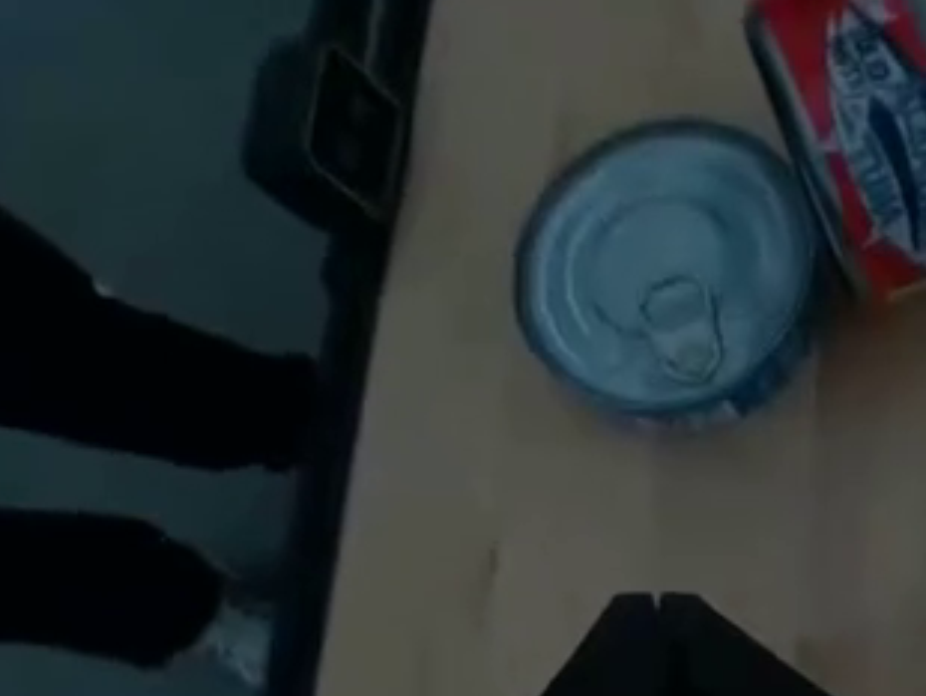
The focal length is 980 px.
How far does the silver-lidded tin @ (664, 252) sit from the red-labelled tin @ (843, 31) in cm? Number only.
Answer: 7.8
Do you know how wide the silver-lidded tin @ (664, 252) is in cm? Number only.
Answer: 8.2
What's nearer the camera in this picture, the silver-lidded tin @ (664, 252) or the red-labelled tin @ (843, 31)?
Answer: red-labelled tin
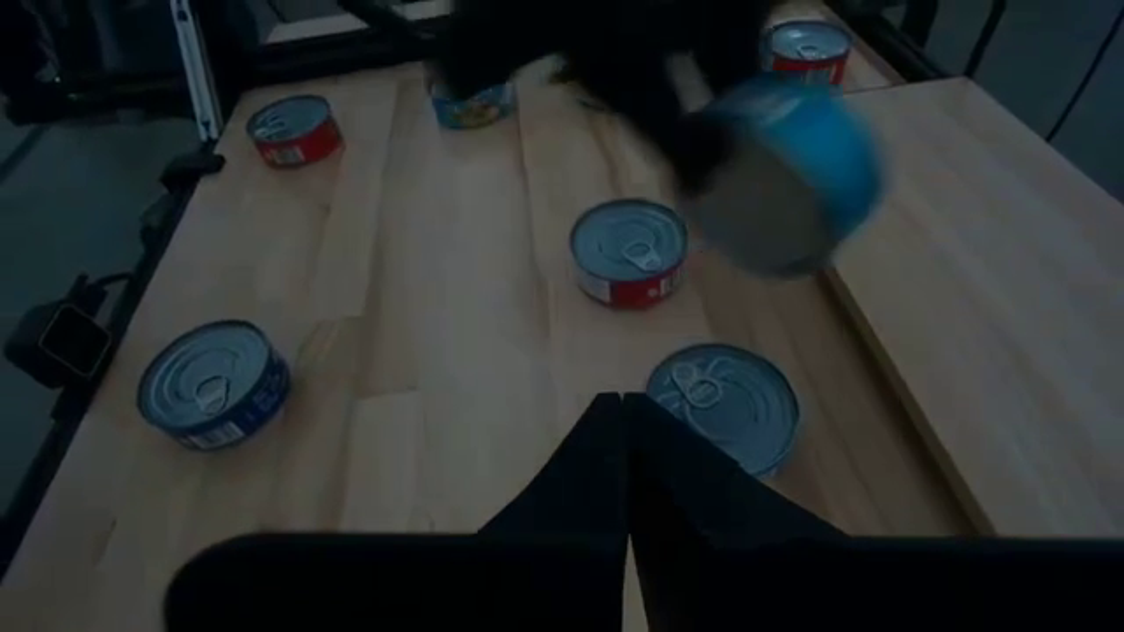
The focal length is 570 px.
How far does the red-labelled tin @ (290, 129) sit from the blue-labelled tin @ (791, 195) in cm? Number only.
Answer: 52.2
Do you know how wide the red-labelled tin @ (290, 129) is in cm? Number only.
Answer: 7.7
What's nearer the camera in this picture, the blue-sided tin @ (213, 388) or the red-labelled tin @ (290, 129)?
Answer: blue-sided tin
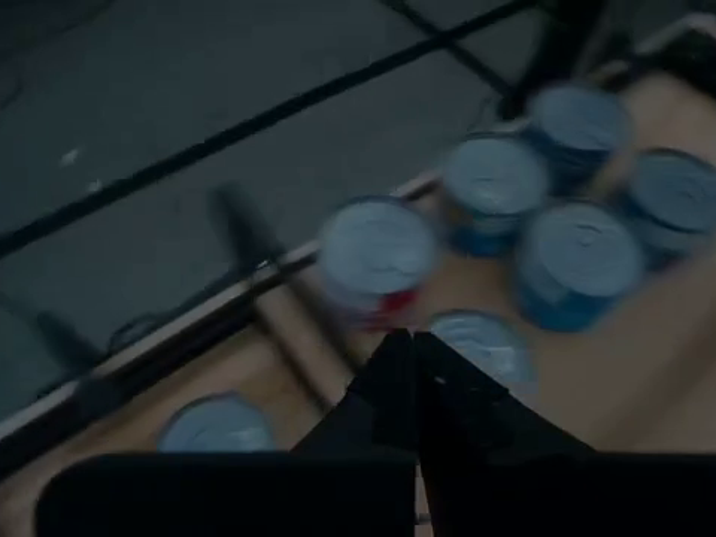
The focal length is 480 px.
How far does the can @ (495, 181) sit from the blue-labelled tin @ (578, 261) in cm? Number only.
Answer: 8.9
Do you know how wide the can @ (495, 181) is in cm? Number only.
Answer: 8.1
